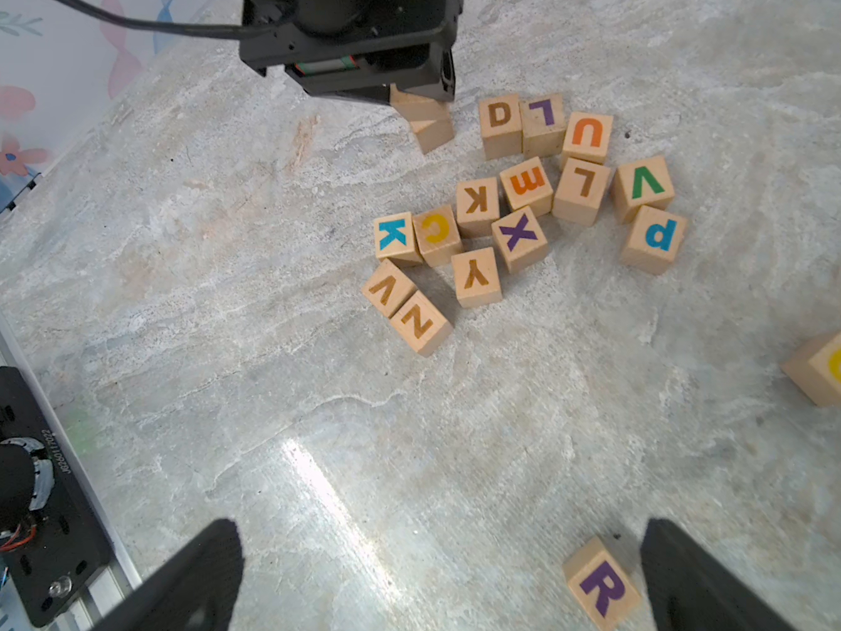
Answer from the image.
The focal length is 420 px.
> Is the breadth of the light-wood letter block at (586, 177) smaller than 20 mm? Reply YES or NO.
NO
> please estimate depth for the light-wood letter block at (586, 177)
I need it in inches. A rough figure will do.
Around 11 in.
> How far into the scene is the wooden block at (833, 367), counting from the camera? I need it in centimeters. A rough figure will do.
Around 24 cm.
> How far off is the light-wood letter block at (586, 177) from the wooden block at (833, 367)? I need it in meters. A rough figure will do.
My estimate is 0.18 m.
